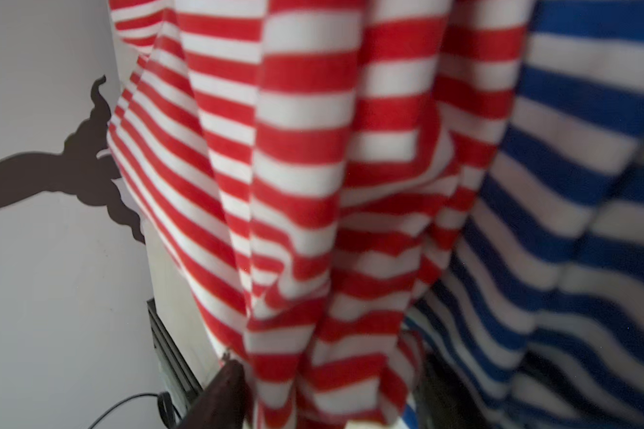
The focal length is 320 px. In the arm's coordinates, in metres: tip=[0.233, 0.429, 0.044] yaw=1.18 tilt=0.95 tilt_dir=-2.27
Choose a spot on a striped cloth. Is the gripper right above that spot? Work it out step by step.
Striped cloth: at (597, 343)
Where the gripper would land: (382, 341)
Offset right in the picture ≈ 0.053 m
Offset up in the picture ≈ 0.028 m
Picture right, in the arm's axes = (cos(yaw), sin(yaw)) = (cos(1.18), sin(1.18)) = (0.381, 0.925)
Picture up, in the arm's axes = (-sin(yaw), cos(yaw)) = (-0.925, 0.381)
Move = offset right × picture right + offset up × picture up = 0.053 × (0.381, 0.925) + 0.028 × (-0.925, 0.381) = (-0.006, 0.060) m
Goal = tip + move = (0.233, 0.429) + (-0.006, 0.060) = (0.227, 0.489) m
Length of the move = √((-0.006)² + 0.060²) = 0.060 m
Lined up (within 0.02 m)? 0.060 ≥ 0.02, so no
